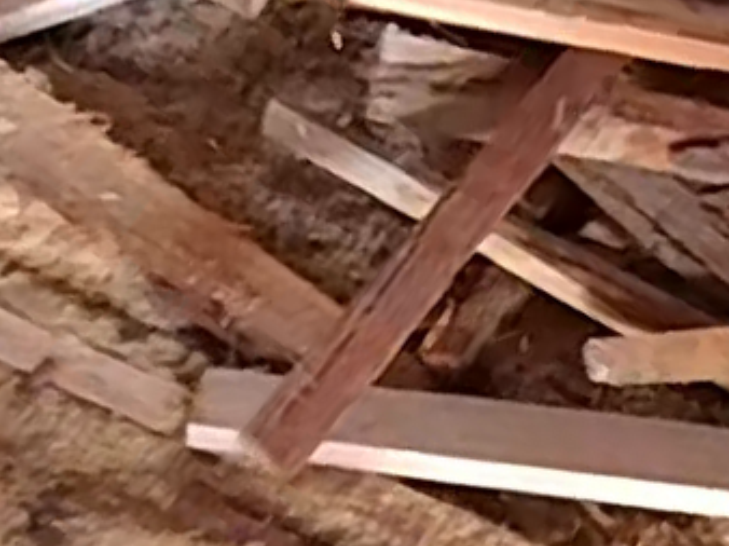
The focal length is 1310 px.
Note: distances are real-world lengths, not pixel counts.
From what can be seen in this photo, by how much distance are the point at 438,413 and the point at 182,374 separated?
0.385 feet

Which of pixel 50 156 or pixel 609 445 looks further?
pixel 50 156

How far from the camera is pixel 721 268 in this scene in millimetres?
607

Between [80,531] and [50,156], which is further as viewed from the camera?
[50,156]

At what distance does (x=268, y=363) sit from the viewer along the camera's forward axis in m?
0.586

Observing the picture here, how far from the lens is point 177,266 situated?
0.600 m

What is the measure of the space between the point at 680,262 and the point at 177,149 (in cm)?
25.8

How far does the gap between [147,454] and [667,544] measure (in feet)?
0.753

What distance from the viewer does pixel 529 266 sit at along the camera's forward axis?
61.5cm

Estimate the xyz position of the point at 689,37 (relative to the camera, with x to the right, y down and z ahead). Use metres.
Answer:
(0.142, -0.103, 0.565)

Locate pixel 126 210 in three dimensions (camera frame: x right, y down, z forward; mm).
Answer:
(-106, -28, 606)

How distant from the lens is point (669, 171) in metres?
0.596

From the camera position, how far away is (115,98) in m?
0.703

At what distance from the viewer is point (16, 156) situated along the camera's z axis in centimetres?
60.8

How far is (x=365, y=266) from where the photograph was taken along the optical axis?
0.645m

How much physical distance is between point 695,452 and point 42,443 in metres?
0.282

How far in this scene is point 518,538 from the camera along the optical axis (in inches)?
21.55

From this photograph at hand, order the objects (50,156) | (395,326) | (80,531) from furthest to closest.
(50,156) > (80,531) > (395,326)

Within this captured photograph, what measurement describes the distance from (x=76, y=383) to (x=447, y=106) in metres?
0.203

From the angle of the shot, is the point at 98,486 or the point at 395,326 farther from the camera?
the point at 98,486

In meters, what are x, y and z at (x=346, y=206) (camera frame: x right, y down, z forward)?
(-0.008, -0.034, 0.671)

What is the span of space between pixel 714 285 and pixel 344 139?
0.191 metres

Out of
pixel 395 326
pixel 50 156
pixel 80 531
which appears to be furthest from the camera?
pixel 50 156
